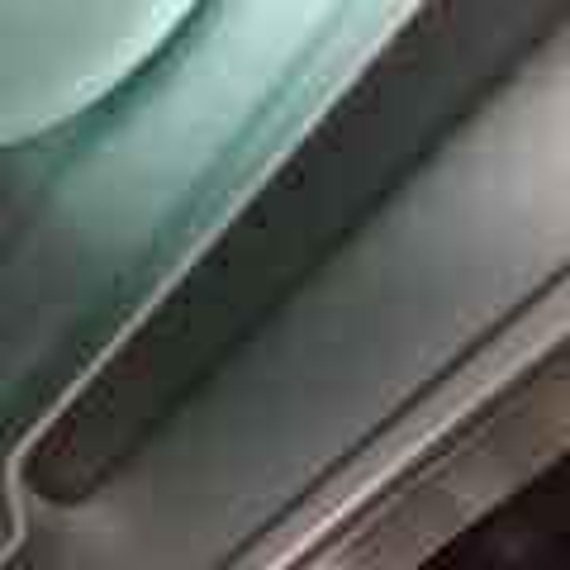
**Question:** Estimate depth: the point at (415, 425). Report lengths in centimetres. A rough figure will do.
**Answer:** Estimated at 13 centimetres.

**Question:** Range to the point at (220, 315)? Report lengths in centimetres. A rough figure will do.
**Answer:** That's 15 centimetres.

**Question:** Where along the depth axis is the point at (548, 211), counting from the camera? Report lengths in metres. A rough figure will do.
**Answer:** Estimated at 0.12 metres.

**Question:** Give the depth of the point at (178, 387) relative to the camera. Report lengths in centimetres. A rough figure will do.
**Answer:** It's roughly 16 centimetres from the lens.

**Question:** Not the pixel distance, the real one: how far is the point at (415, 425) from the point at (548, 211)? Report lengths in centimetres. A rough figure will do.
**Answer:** Looks like 4 centimetres.

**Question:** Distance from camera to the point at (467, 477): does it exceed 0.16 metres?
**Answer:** no

